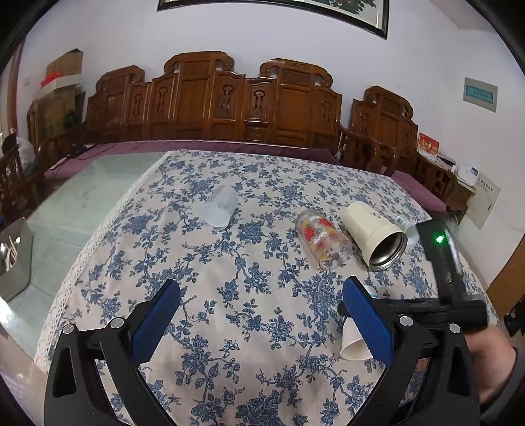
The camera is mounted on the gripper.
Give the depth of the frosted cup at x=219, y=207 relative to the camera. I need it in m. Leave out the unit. 0.353
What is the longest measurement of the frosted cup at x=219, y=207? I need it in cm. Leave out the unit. 8.8
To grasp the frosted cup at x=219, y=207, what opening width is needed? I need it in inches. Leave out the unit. 2.1
